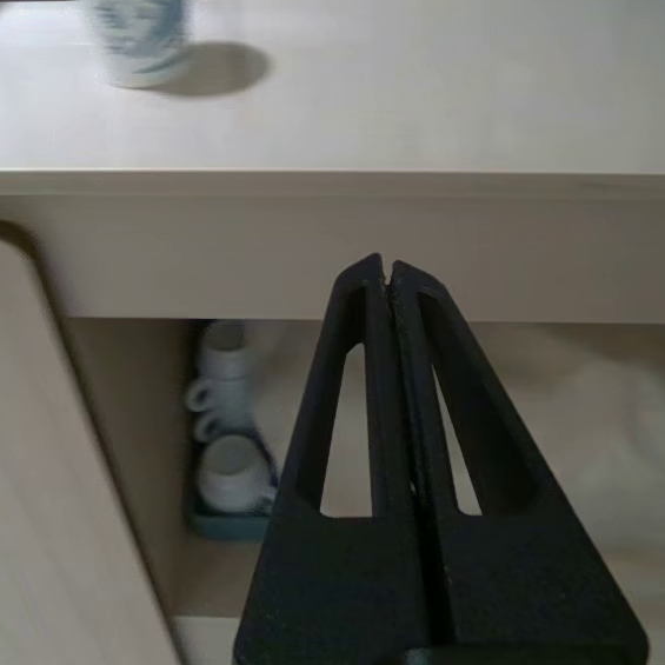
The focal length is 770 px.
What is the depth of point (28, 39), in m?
0.496
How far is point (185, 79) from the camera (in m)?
0.447
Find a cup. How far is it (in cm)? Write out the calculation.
Location: (233, 477)
Endpoints: (228, 435), (240, 513)
Size in the image = √((240 - 228)² + (513 - 435)²) = 79 px
Real size ≈ 7.6 cm
Distance = focal length · real size / size in the image = 770 · 7.6 / 79 = 74.1 cm
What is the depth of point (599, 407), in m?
0.655
